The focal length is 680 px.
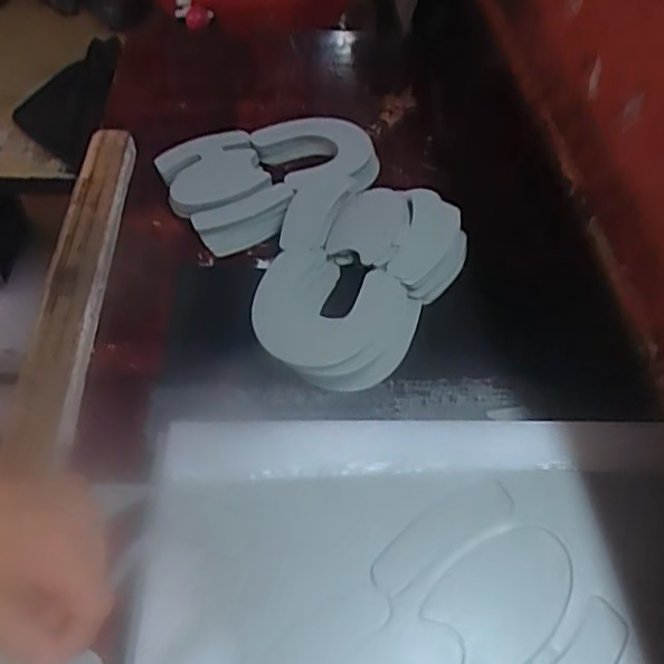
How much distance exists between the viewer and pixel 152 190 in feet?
1.88

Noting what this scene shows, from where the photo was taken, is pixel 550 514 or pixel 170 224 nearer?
pixel 550 514

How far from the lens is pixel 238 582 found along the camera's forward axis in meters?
0.34

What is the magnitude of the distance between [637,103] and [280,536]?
1.023 ft

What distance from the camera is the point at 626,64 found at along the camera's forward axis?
0.61 meters

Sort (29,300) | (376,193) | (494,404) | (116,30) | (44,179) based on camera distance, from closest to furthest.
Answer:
(494,404) < (376,193) < (44,179) < (116,30) < (29,300)

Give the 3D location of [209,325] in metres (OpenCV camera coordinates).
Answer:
(-0.088, -0.004, 0.490)

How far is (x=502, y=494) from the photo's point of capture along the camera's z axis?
36.2cm

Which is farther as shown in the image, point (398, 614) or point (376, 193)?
point (376, 193)

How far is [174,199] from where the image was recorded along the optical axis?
1.828 ft

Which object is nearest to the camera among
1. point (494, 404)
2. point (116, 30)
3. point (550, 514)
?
point (550, 514)

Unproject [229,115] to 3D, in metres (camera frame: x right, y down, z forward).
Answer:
(-0.096, -0.204, 0.639)

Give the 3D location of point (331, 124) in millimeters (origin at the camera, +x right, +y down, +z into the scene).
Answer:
(0, -185, 604)

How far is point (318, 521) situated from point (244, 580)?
0.05 meters

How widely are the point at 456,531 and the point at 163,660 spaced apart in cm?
15.5

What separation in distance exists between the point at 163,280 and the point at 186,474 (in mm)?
193

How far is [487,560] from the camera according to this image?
13.56 inches

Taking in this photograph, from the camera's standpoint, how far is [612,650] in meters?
0.32

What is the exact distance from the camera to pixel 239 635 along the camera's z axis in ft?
1.06

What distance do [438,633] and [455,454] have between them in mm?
96

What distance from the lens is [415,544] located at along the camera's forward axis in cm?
34.8

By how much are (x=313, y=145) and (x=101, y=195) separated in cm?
18.8

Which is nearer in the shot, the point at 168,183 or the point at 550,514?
the point at 550,514
